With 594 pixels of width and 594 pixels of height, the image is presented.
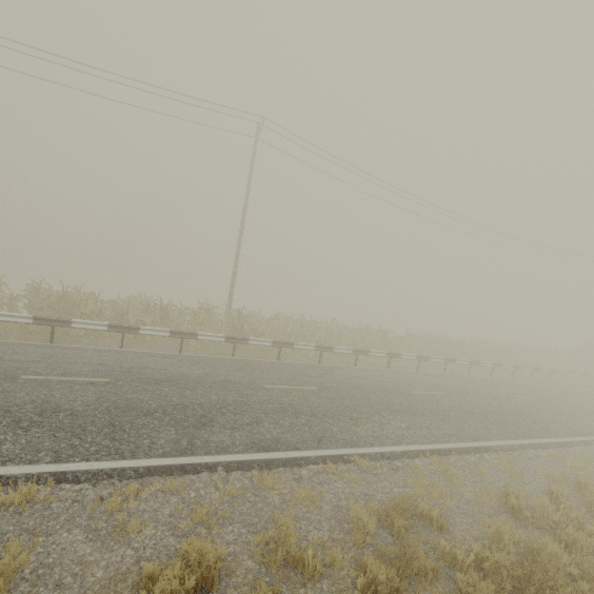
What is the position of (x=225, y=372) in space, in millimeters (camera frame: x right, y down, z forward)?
(-2286, 2500, 10961)

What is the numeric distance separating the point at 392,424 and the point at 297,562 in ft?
18.0

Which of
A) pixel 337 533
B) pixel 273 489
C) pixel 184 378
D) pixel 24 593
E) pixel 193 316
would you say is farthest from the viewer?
pixel 193 316

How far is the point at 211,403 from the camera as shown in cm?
820

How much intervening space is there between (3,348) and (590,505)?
15.0m

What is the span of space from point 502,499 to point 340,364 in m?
10.0

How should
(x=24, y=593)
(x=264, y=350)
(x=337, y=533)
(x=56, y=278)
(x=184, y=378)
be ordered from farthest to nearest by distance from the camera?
(x=56, y=278)
(x=264, y=350)
(x=184, y=378)
(x=337, y=533)
(x=24, y=593)

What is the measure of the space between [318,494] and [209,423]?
2.81 meters

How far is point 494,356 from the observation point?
23511 millimetres

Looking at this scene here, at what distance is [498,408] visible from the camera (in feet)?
40.5

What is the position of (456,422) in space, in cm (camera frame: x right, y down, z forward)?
(493, 392, 999)

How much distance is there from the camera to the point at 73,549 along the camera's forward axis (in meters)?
3.95

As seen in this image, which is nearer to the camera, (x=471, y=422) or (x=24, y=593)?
(x=24, y=593)

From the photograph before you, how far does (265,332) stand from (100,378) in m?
8.58

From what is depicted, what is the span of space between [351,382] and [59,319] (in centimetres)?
1008

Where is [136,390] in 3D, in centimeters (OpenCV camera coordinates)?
(-387, 230, 825)

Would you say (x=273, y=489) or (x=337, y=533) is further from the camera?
(x=273, y=489)

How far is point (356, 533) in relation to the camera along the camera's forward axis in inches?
183

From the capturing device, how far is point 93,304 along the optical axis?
44.4 feet

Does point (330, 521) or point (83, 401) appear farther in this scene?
point (83, 401)

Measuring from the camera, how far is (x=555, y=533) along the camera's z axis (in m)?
5.65

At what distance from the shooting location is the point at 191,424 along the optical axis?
23.1ft
